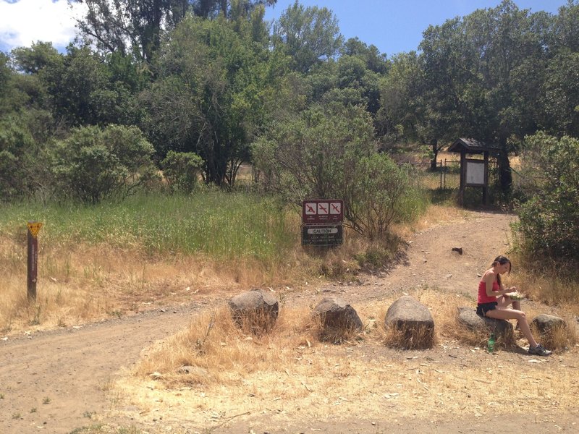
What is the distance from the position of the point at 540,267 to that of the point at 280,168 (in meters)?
6.32

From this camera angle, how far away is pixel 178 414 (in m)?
4.73

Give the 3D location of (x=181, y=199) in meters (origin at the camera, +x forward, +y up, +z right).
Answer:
(14.62, 0.49, -2.97)

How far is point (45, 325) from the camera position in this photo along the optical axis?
7469 mm

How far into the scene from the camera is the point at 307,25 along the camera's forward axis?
53.2m

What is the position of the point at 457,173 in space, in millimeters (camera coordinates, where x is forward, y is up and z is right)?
(27844, 2288, 8793)

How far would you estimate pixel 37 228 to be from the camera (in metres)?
7.93

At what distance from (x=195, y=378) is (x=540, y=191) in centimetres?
855

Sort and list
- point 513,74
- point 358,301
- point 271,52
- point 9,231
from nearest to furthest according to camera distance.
point 358,301 < point 9,231 < point 513,74 < point 271,52

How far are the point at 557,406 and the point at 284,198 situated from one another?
8603 mm

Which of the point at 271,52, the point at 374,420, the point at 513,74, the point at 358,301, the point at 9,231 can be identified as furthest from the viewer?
the point at 271,52

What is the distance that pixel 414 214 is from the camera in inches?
585

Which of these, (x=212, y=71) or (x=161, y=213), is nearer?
(x=161, y=213)

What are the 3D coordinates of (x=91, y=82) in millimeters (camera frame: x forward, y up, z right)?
(22406, 5646, -8324)

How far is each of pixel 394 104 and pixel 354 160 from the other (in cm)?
1889

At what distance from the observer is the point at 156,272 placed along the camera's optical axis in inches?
386

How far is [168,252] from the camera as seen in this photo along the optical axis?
1059cm

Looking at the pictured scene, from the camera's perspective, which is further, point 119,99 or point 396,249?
point 119,99

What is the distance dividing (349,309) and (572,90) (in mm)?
14205

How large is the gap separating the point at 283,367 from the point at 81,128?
11610 mm

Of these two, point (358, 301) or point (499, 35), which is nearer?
point (358, 301)

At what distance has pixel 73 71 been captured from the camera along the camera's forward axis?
72.7 feet

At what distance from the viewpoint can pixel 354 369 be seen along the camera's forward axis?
19.8 ft
